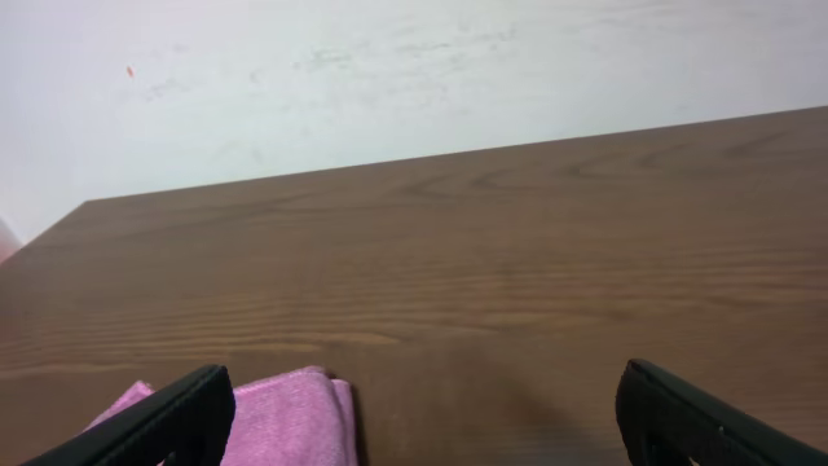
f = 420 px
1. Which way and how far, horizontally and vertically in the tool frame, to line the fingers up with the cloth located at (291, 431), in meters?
left: 0.072 m and down: 0.137 m
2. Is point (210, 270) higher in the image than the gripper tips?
yes
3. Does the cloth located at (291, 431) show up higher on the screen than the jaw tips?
no
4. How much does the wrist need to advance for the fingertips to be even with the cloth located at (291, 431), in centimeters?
about 9.6 cm
